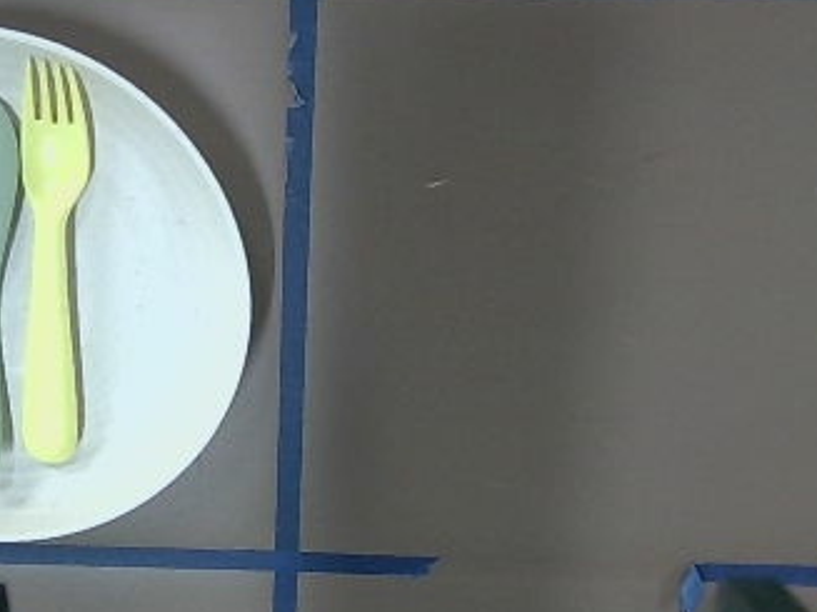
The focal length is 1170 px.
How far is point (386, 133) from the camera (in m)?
0.422
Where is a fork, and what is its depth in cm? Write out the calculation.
Position in the image: (58, 146)
Edges: (55, 463), (58, 63)
Span in pixels = sqrt((58 - 55)^2 + (463 - 63)^2) = 400 px
Real span: about 15.3 cm
Depth = focal length * real span / span in pixels = 1170 * 15.3 / 400 = 44.8 cm
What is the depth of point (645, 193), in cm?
42.7
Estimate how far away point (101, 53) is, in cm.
41.6
